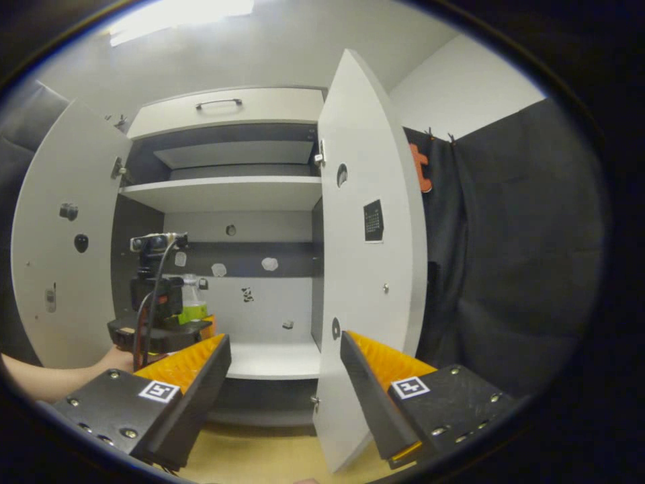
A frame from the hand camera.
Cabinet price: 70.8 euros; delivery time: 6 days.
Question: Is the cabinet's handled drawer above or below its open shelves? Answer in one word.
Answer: Above

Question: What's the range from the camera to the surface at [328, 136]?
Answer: 352 millimetres.

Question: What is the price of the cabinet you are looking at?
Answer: The cabinet's price is 70.8 euros.

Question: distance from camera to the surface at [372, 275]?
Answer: 204 millimetres.

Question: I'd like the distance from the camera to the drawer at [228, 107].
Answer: 380 millimetres.

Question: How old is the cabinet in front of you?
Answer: I can't tell the cabinet's age from the photo.

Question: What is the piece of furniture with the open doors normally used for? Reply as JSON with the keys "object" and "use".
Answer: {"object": "cabinet", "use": "storing things"}

